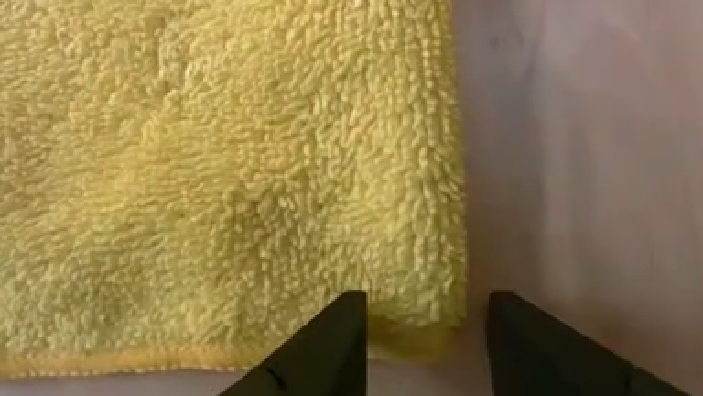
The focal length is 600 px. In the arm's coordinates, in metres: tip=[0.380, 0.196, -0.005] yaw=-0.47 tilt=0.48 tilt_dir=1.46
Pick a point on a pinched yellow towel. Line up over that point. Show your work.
Pinched yellow towel: pixel (129, 138)
Going straight down, the gripper lands at: (437, 321)
Error right in the image ≈ -0.061 m
Error up in the image ≈ 0.036 m
Image right, in the arm's axes = (cos(yaw), sin(yaw)) = (cos(-0.47), sin(-0.47)) = (0.892, -0.453)
Image up, in the arm's axes = (-sin(yaw), cos(yaw)) = (0.453, 0.892)
Move = error right × image right + error up × image up = -0.061 × (0.892, -0.453) + 0.036 × (0.453, 0.892) = (-0.038, 0.060) m
Goal = tip + move = (0.380, 0.196) + (-0.038, 0.060) = (0.342, 0.256) m
Distance to move = √((-0.038)² + 0.060²) = 0.071 m
Lined up before the move (within 0.02 m)? 0.071 ≥ 0.02, so no
